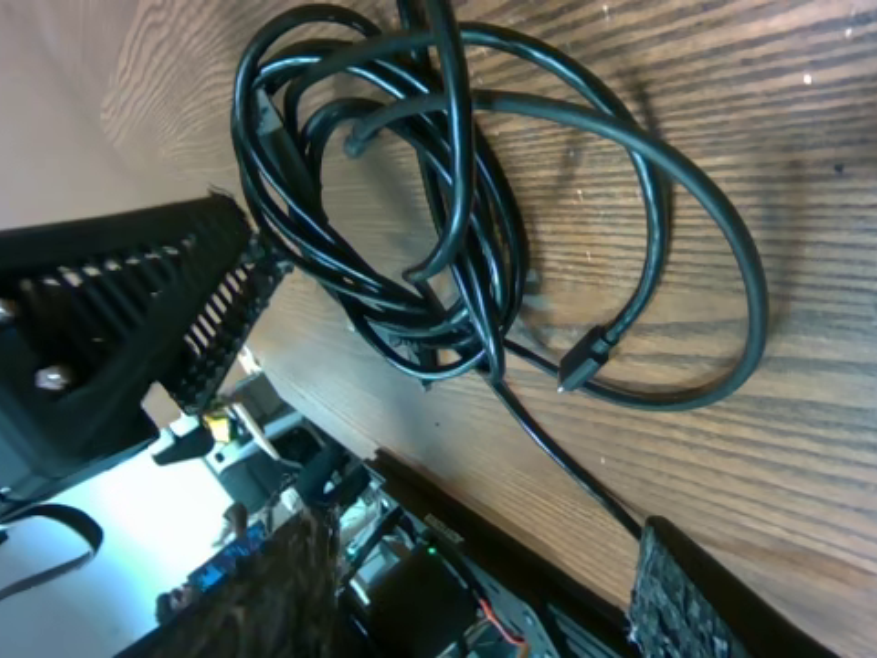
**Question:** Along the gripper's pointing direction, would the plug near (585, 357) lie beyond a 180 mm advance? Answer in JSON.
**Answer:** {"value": false}

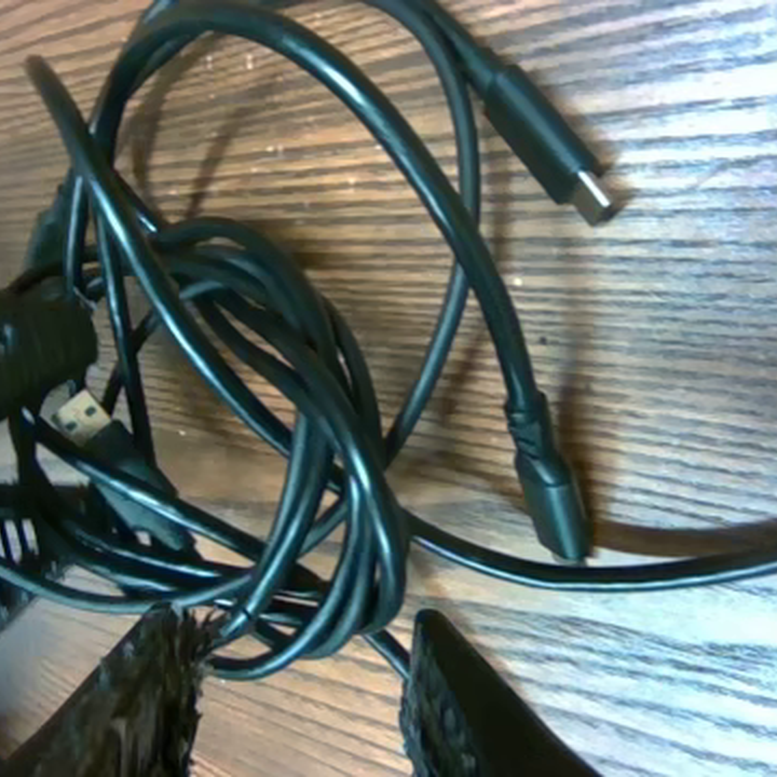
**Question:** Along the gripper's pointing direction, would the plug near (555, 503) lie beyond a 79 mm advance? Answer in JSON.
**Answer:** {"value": false}

